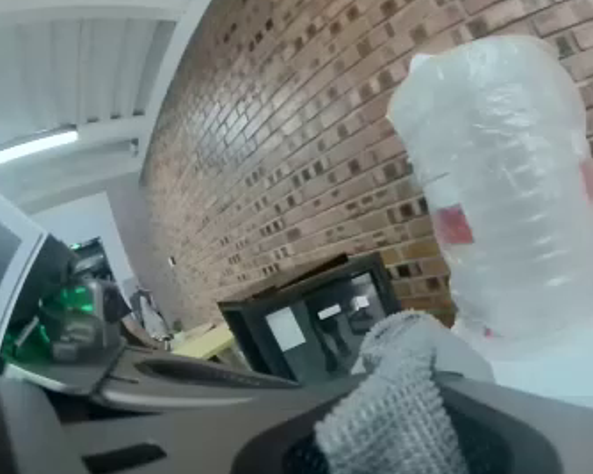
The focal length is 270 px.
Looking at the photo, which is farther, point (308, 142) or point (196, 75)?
point (196, 75)

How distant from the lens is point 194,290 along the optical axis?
260.9 cm

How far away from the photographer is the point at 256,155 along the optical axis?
113.7cm

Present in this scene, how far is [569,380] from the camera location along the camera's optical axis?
0.193 metres

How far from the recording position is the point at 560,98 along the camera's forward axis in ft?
0.598

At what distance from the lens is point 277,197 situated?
1110 millimetres

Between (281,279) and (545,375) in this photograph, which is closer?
(545,375)

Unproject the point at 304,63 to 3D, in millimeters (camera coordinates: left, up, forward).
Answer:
(8, 549, 796)

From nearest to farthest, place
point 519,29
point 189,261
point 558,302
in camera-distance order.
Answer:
point 558,302 < point 519,29 < point 189,261

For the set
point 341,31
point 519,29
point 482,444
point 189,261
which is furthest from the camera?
point 189,261

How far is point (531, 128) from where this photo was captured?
7.83 inches

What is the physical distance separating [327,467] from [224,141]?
1.392 meters

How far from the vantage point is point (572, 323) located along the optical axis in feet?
0.706

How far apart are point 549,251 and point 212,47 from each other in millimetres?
1518

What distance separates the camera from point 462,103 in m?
0.237

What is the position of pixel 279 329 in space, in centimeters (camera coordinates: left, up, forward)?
(5.0, -23.0, 68.3)

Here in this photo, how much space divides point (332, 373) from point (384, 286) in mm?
288

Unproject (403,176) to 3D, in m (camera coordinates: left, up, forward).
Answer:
(-0.273, 0.163, 0.655)

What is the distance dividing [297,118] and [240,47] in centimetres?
46.4

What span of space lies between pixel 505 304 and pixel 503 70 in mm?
298

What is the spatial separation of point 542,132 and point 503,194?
3.38 inches

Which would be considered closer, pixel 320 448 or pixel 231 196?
pixel 320 448

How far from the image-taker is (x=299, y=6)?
74.3 centimetres
